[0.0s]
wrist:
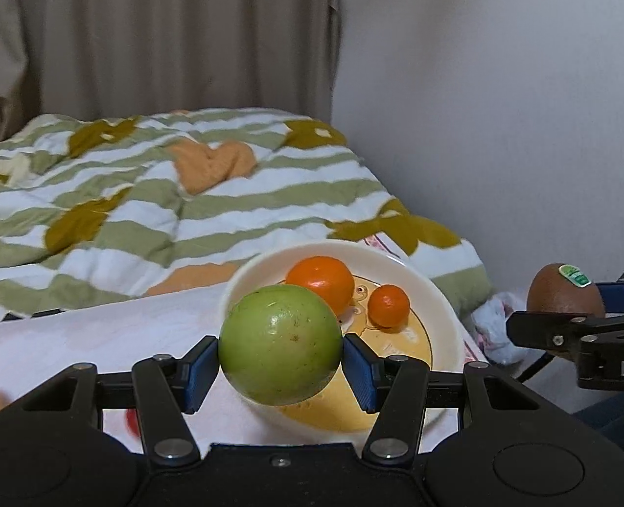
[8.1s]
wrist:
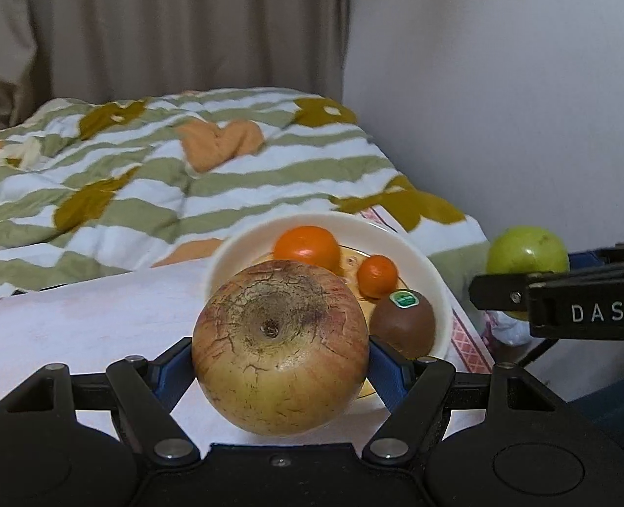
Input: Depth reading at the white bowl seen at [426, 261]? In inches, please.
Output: 12.5 inches
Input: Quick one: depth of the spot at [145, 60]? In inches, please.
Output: 43.1 inches
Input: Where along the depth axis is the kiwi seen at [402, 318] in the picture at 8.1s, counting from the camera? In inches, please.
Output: 10.1 inches
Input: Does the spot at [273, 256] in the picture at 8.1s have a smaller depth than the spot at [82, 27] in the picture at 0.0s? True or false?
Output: true
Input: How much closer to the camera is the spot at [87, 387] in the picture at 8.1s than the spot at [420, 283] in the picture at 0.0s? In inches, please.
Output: 9.7 inches
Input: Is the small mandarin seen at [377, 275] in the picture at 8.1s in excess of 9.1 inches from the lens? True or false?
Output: true
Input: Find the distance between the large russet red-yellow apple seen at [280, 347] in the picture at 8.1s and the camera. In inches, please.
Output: 4.6 inches
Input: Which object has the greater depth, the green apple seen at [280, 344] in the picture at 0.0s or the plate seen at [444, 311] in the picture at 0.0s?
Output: the plate
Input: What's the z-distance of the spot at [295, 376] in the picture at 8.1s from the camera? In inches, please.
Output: 4.4 inches
